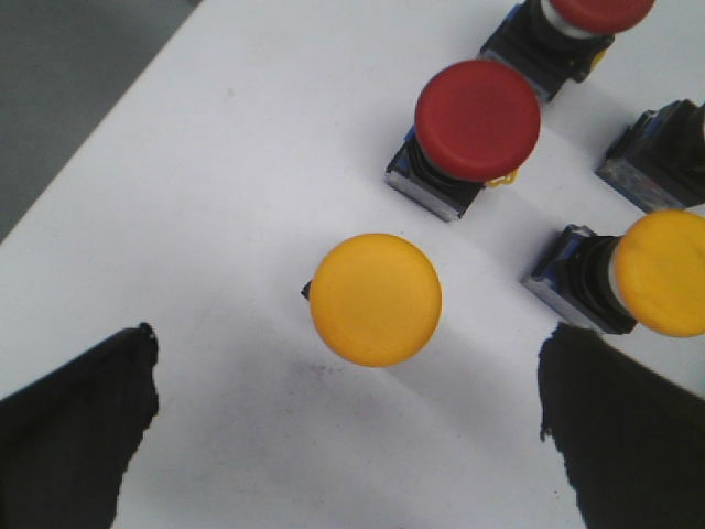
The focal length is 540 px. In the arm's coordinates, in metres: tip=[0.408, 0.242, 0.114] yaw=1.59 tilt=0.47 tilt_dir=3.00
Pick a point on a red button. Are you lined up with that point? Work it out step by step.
Red button: at (477, 119)
Where the gripper would land: (323, 348)
Error right in the picture ≈ 0.039 m
Error up in the picture ≈ 0.075 m
Picture right, in the arm's axes = (cos(yaw), sin(yaw)) = (cos(1.59), sin(1.59)) = (-0.019, 1.000)
Picture up, in the arm's axes = (-sin(yaw), cos(yaw)) = (-1.000, -0.019)
Move = error right * picture right + error up * picture up = 0.039 * (-0.019, 1.000) + 0.075 * (-1.000, -0.019) = (-0.076, 0.038) m
Goal = tip + move = (0.408, 0.242) + (-0.076, 0.038) = (0.332, 0.280) m
Distance to move = sqrt((-0.076)^2 + 0.038^2) = 0.085 m
Lined up (within 0.02 m)? 0.085 >= 0.02, so no
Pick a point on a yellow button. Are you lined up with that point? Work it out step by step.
Yellow button: at (377, 299)
Where the gripper would land: (323, 348)
Error right in the picture ≈ 0.010 m
Error up in the picture ≈ 0.021 m
Picture right, in the arm's axes = (cos(yaw), sin(yaw)) = (cos(1.59), sin(1.59)) = (-0.019, 1.000)
Picture up, in the arm's axes = (-sin(yaw), cos(yaw)) = (-1.000, -0.019)
Move = error right * picture right + error up * picture up = 0.010 * (-0.019, 1.000) + 0.021 * (-1.000, -0.019) = (-0.021, 0.010) m
Goal = tip + move = (0.408, 0.242) + (-0.021, 0.010) = (0.387, 0.252) m
Distance to move = sqrt((-0.021)^2 + 0.010^2) = 0.023 m
Lined up (within 0.02 m)? 0.023 >= 0.02, so no
